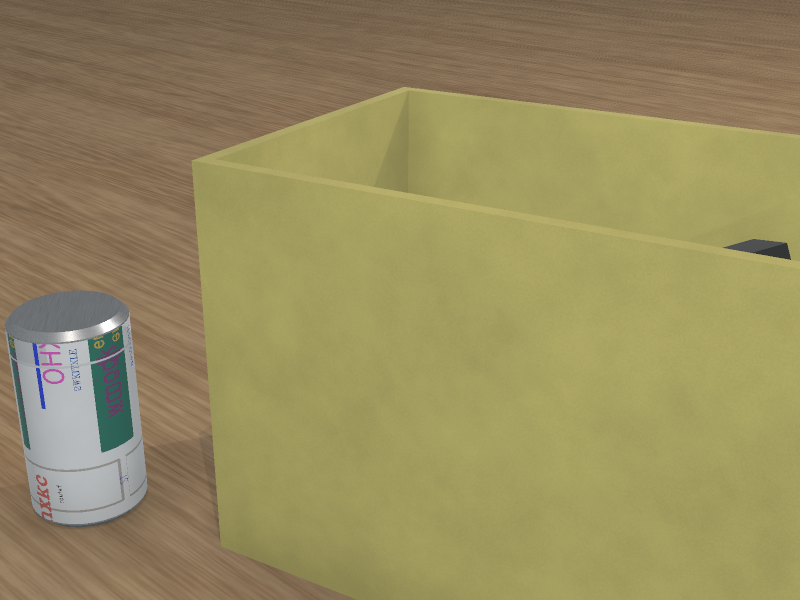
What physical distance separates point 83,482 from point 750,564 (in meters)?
0.36

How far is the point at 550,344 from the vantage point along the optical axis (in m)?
0.44

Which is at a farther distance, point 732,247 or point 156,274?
point 156,274

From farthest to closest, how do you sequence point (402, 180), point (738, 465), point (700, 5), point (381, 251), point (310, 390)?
point (700, 5) > point (402, 180) > point (310, 390) > point (381, 251) > point (738, 465)

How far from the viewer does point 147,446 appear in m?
0.69

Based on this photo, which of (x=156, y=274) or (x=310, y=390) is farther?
(x=156, y=274)

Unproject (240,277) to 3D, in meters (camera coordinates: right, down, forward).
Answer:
(-0.077, -0.011, 0.515)

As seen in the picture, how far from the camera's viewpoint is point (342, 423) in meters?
0.51

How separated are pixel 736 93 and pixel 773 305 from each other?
1415 mm

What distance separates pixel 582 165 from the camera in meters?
0.61

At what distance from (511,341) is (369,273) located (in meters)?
0.07

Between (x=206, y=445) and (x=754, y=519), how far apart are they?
0.38 metres

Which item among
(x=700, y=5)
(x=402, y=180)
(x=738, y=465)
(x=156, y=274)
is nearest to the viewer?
(x=738, y=465)

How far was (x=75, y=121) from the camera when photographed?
151.7 centimetres

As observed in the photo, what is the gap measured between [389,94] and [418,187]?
0.06 metres

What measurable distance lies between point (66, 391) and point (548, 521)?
0.878 ft

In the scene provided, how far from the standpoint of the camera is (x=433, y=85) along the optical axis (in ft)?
5.76

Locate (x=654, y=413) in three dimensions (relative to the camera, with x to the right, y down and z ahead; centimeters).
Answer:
(10.1, 4.5, 42.5)

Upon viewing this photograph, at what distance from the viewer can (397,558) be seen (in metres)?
0.53

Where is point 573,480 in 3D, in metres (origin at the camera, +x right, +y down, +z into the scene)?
(0.074, 0.077, 0.456)

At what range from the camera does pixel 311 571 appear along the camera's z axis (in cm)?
56.0

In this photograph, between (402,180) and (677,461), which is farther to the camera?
(402,180)

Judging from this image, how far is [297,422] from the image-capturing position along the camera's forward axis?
1.734 feet
